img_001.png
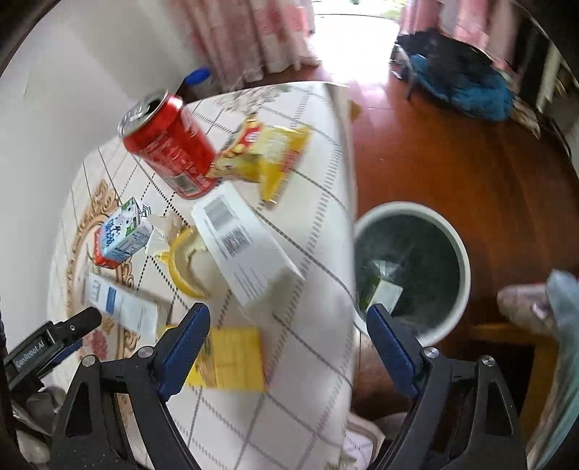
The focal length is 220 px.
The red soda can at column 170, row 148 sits 15 centimeters from the camera.
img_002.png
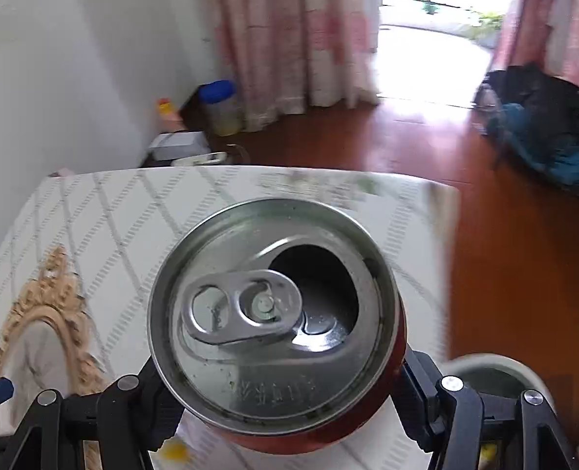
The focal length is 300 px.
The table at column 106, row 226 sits 27 centimeters from the camera.
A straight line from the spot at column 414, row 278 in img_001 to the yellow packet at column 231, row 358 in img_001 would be 46 centimeters long.
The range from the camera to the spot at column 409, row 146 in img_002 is 93 centimeters.
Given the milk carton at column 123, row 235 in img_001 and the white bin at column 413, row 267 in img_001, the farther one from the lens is the white bin.
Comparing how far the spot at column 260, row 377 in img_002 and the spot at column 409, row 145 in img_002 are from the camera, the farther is the spot at column 409, row 145 in img_002.
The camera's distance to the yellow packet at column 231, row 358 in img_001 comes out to 16 centimeters.
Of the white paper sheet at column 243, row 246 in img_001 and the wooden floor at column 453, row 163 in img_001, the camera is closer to the white paper sheet.
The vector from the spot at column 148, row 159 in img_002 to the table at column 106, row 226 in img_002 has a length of 78 centimeters.
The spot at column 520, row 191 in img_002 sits 76 centimeters from the camera.
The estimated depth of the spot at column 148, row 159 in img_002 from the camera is 95 centimeters.
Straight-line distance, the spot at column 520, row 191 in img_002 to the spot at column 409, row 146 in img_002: 42 centimeters.
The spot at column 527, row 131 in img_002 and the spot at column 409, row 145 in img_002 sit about 42 centimeters from each other.
